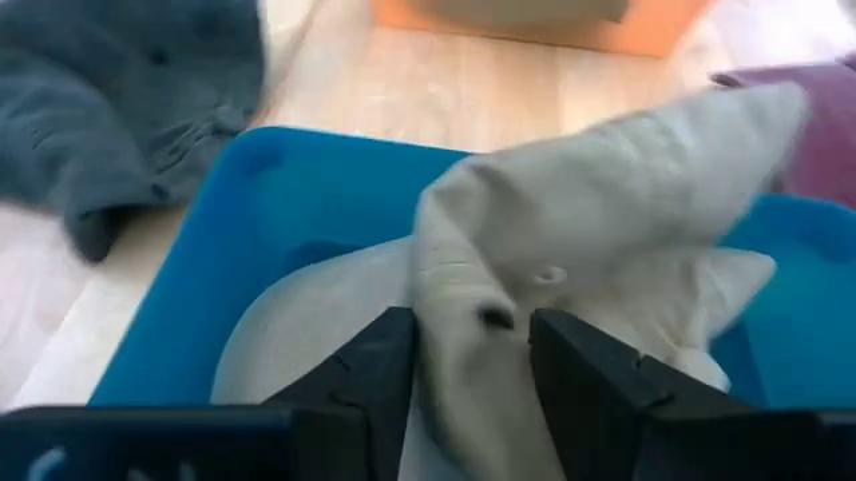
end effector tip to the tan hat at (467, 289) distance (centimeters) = 1.4
